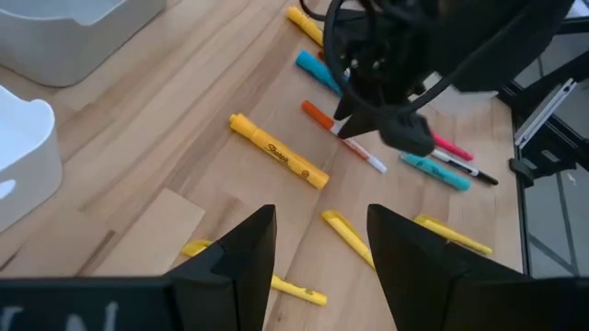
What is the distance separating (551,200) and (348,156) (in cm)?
273.6

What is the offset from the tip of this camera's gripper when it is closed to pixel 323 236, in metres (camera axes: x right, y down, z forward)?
(0.017, 0.052, 0.199)

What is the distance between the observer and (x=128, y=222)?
236mm

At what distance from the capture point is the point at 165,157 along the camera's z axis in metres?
0.27

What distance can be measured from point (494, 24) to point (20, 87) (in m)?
0.35

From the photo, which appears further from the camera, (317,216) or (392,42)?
(317,216)

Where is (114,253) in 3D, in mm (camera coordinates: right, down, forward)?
(-138, 64, 223)

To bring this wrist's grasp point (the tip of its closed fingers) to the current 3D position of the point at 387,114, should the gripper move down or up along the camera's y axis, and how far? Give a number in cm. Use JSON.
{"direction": "up", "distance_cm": 6.4}

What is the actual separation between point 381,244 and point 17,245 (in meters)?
0.24

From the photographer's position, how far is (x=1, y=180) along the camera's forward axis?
15.5 centimetres

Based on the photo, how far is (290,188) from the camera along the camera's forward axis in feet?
1.03

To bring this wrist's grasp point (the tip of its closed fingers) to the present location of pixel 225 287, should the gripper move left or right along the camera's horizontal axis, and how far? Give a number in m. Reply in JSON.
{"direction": "left", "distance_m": 0.023}

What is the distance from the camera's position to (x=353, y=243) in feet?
1.02

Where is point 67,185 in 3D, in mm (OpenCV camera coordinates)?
(-177, 13, 228)

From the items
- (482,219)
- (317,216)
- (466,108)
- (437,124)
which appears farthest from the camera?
(466,108)

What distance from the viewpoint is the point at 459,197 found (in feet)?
1.43

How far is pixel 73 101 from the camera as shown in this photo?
0.26m

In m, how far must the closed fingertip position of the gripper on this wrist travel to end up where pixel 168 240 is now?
0.18

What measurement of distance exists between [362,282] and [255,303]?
0.848ft

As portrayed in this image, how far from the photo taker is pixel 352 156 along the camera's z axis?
37.3cm

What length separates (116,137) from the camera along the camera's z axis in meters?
0.26

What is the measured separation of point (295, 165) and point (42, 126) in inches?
8.11

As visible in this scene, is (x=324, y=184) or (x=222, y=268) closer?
(x=222, y=268)

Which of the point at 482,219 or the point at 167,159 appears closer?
the point at 167,159

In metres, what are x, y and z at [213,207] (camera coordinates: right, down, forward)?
(-0.076, 0.036, 0.271)

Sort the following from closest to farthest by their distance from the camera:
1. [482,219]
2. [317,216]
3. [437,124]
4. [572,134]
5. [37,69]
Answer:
[37,69]
[317,216]
[482,219]
[437,124]
[572,134]

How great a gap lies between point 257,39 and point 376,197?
0.25 m
